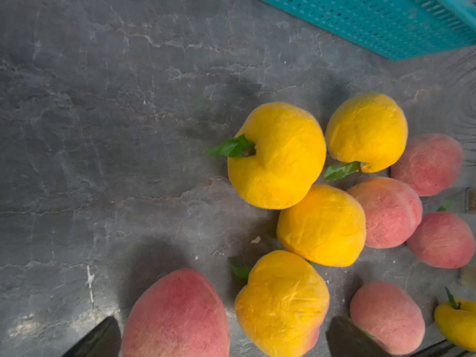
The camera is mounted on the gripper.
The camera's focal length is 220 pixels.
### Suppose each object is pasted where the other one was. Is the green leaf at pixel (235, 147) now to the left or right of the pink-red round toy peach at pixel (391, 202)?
right

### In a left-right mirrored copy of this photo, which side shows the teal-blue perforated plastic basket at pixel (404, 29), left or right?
left

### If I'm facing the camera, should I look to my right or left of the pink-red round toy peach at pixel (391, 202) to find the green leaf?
right

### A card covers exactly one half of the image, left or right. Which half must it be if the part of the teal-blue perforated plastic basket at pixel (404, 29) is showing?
left

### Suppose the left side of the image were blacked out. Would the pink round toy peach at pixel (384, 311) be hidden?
no

